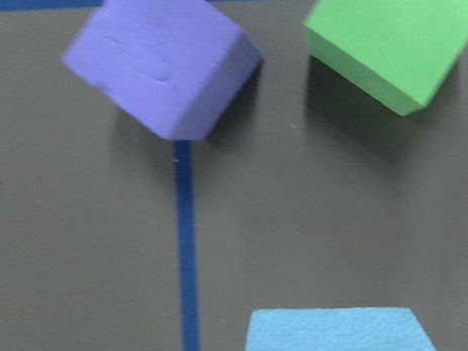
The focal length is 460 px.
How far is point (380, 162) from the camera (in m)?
0.255
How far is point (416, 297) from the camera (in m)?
0.255
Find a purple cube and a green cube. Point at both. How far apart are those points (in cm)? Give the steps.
Purple cube: pixel (169, 58), depth: about 20.2 cm
Green cube: pixel (392, 23), depth: about 19.5 cm
Difference in the image plane: about 9.7 cm
Depth difference = 20.2 - 19.5 = 0.7 cm
Straight-line distance = sqrt(difference in the image plane^2 + depth difference^2) = sqrt(9.7^2 + 0.7^2) = 9.7 cm
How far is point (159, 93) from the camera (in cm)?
20.3
